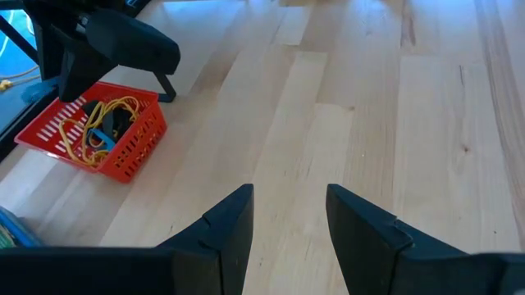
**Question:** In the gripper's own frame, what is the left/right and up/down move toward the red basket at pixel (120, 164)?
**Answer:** left by 0.171 metres, then down by 0.060 metres

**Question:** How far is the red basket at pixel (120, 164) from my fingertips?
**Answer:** about 0.250 metres

